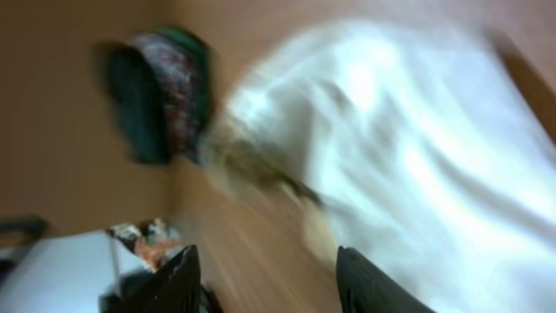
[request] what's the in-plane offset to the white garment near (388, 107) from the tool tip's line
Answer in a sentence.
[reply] To line the gripper up with the white garment near (388, 107), it should move 6.9 centimeters to the right and 2.6 centimeters up.
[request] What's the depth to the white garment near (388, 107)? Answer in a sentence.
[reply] The picture puts the white garment near (388, 107) at a depth of 17.2 centimeters.
